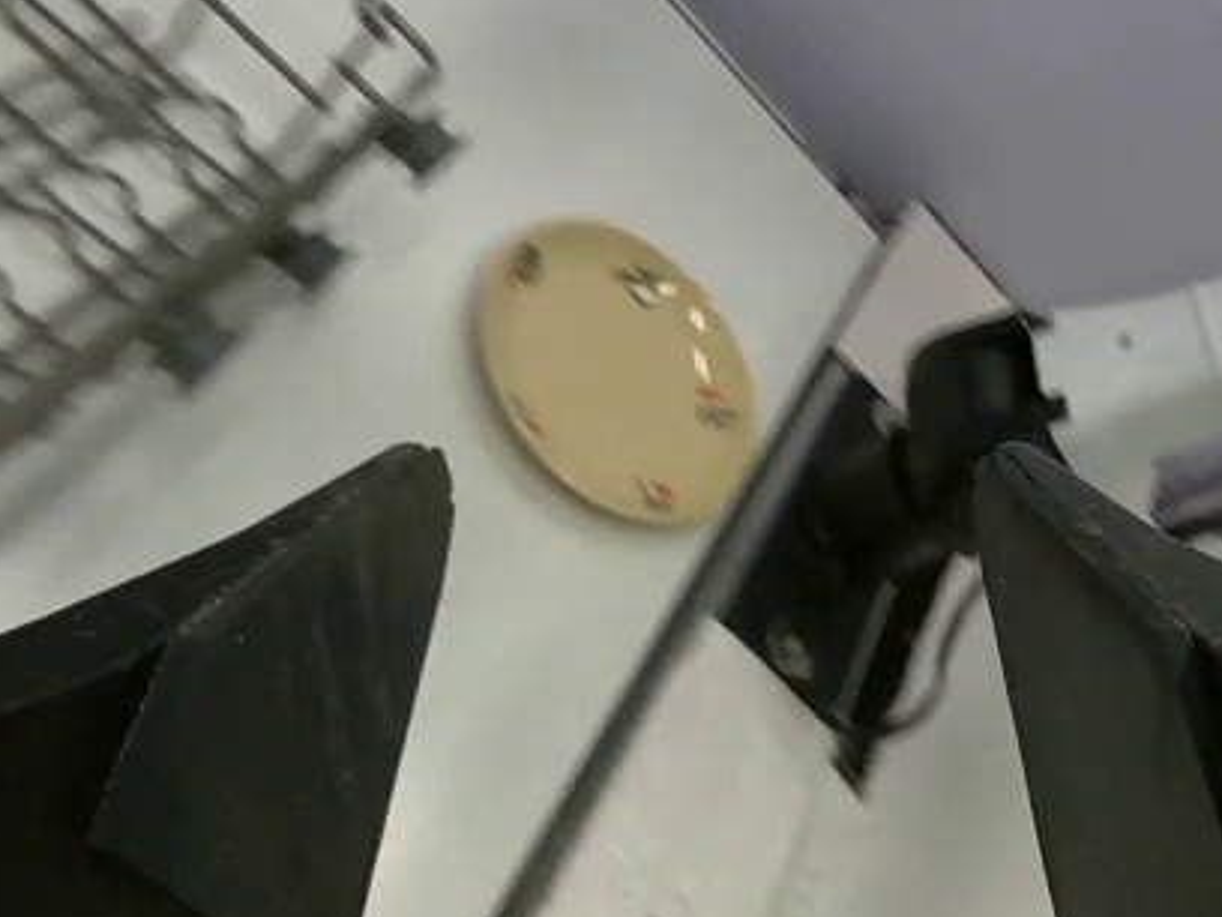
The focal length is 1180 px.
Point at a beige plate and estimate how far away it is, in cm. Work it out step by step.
Pixel: (615, 370)
Edge pixels: (484, 255), (741, 484)
Span in pixels = √((741 - 484)² + (484 - 255)²) = 344 px
Physical span ≈ 15.9 cm
Depth = focal length · physical span / span in pixels = 1180 · 15.9 / 344 = 54.5 cm
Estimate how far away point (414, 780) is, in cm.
38.8
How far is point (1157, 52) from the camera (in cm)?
70.5
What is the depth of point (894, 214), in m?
0.81
